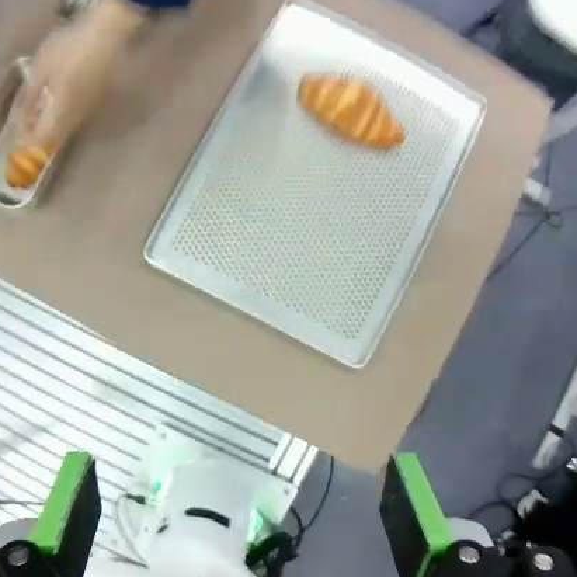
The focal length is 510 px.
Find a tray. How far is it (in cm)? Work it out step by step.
Position in the image: (268, 242)
Endpoints: (212, 123), (430, 235)
Apparent span = sqrt((430 - 212)^2 + (235 - 123)^2) = 245 px
Real span: about 31.0 cm
Depth = focal length * real span / apparent span = 510 * 31.0 / 245 = 64.5 cm
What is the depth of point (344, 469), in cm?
157.3
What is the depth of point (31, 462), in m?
0.78
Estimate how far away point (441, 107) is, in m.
0.60
